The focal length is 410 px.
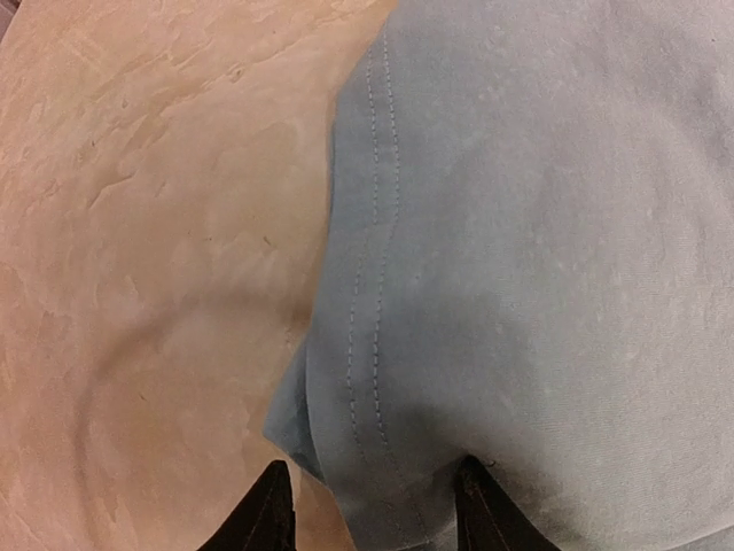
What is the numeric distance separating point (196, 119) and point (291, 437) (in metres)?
0.12

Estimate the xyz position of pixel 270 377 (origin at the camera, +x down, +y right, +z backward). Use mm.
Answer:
(31, -30, -119)

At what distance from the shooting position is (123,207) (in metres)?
0.14

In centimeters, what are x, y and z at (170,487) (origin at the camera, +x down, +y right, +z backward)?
(7.4, -6.9, -11.8)

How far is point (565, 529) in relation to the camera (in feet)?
0.29

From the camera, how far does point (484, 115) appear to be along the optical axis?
4.44 inches

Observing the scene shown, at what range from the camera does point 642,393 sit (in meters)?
0.09

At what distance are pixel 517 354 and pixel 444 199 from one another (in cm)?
4.7

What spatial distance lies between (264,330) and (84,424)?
0.301 feet

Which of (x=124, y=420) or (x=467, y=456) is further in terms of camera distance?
(x=124, y=420)

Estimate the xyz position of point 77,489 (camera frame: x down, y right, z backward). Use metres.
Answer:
(0.090, -0.122, -0.123)

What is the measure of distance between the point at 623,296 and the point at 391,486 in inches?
3.21

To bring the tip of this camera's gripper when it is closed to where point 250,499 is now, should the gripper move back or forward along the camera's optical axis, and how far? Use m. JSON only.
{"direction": "back", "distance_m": 0.022}

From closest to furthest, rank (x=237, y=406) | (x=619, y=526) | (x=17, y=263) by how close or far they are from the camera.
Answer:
(x=619, y=526), (x=237, y=406), (x=17, y=263)

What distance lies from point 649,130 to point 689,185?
0.02 m

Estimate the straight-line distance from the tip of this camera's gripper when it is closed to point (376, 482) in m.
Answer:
0.01

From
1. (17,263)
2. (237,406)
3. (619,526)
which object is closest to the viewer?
(619,526)

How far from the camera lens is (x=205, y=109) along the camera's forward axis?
0.457 feet

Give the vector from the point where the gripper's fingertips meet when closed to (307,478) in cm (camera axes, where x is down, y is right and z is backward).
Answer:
(1.0, -1.9, -1.8)

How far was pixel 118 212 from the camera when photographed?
13.8 cm

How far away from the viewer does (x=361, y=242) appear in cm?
11.6

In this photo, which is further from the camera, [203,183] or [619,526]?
[203,183]

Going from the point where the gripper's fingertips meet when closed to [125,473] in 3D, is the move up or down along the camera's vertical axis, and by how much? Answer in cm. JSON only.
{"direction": "down", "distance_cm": 2.3}

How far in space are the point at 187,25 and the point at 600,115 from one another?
17.6 centimetres

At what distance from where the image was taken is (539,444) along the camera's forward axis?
9.4 centimetres

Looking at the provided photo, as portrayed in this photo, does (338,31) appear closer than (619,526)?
No

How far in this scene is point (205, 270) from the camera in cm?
12.8
